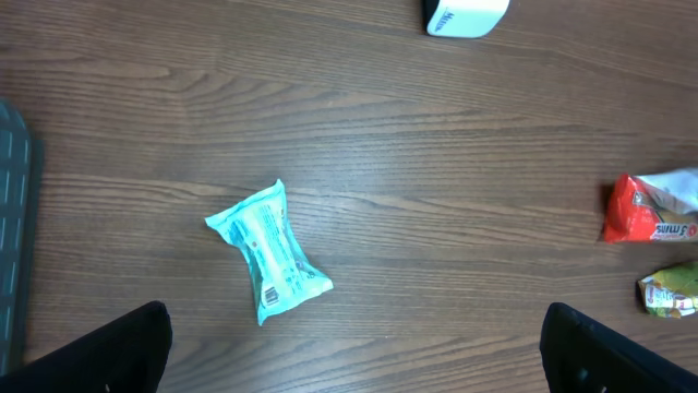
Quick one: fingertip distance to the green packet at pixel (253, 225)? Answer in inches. 10.7 in
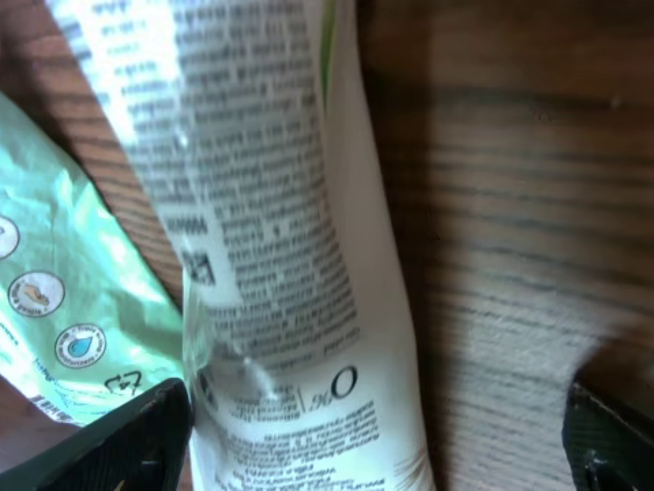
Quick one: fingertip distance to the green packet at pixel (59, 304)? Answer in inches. 3.9 in
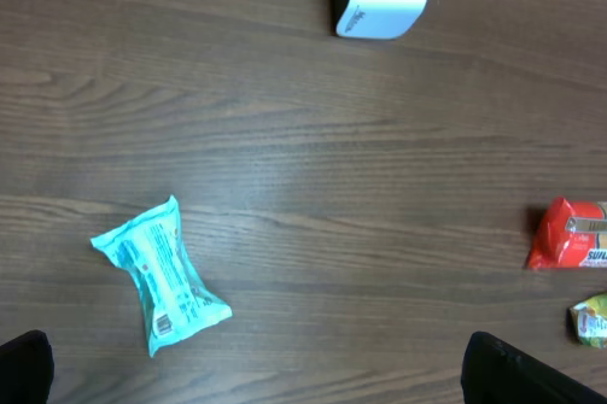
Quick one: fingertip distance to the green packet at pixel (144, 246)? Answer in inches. 10.7 in
